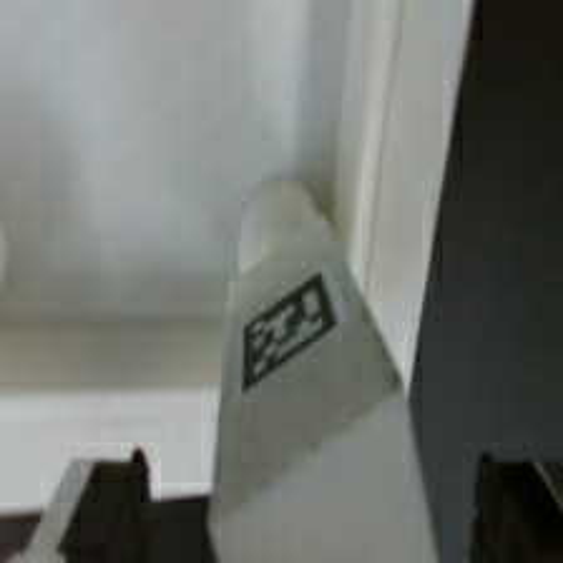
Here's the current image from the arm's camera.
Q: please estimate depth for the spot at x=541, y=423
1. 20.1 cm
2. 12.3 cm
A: 1
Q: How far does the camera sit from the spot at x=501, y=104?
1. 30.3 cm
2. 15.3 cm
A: 2
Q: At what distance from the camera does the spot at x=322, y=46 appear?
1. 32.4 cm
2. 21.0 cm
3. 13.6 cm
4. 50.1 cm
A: 3
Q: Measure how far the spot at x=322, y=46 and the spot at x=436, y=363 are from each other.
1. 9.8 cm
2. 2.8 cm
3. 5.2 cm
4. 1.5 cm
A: 1
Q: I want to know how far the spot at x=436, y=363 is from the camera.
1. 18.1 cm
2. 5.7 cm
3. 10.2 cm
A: 1
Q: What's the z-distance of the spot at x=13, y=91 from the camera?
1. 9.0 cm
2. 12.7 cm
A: 2
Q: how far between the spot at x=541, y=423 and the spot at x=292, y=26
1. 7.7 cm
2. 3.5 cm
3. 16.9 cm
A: 3
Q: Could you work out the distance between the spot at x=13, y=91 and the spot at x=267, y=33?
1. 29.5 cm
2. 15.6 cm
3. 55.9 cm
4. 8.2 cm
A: 4
